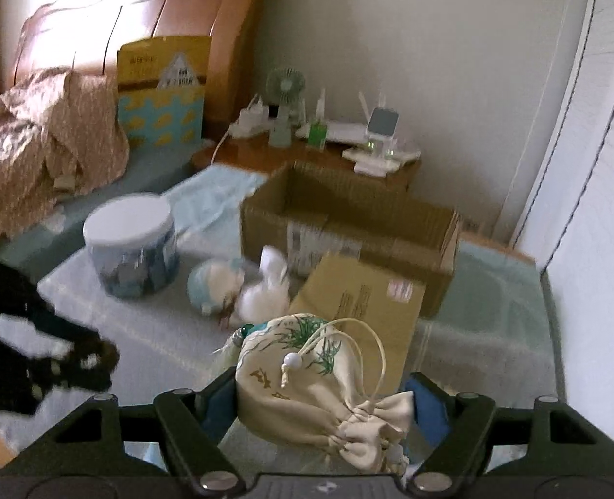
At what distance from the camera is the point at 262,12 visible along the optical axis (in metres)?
0.955

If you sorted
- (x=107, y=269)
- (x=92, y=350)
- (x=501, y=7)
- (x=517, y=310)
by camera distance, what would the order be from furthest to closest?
1. (x=501, y=7)
2. (x=517, y=310)
3. (x=107, y=269)
4. (x=92, y=350)

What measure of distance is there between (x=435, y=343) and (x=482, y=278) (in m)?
0.141

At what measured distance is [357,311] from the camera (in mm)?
267

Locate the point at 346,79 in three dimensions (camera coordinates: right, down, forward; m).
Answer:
(0.109, -0.500, 0.977)

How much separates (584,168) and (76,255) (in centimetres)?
71.0

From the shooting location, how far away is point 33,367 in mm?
154

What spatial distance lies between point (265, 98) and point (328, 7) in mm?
340

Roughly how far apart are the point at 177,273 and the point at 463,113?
2.809ft

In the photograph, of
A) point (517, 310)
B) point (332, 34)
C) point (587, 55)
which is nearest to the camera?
point (517, 310)

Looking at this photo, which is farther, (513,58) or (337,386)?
(513,58)

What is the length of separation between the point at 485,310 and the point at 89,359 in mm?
384

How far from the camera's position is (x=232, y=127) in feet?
3.089

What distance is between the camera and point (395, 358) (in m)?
0.233

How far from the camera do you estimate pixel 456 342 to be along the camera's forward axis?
0.325 meters

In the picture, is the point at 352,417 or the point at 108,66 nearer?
the point at 352,417

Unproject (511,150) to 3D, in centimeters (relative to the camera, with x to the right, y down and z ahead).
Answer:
(55.5, -29.1, 86.7)

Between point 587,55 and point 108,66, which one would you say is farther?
point 108,66

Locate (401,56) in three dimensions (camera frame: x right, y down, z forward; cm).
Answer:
(25.0, -54.2, 88.3)

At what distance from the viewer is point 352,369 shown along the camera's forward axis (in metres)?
0.122

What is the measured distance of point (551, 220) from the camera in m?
0.631

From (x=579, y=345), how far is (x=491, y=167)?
2.432 feet

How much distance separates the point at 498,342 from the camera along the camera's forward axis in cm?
32.4
